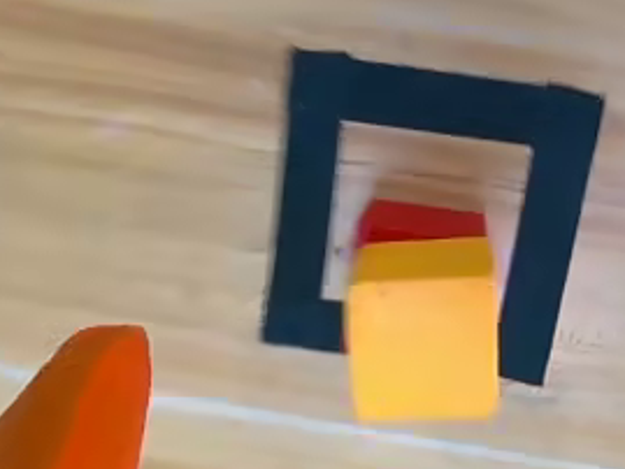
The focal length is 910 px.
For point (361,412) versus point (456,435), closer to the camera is point (361,412).
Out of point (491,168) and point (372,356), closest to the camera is point (372,356).
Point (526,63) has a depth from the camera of 11.4 inches.
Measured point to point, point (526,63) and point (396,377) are 4.5 inches apart.
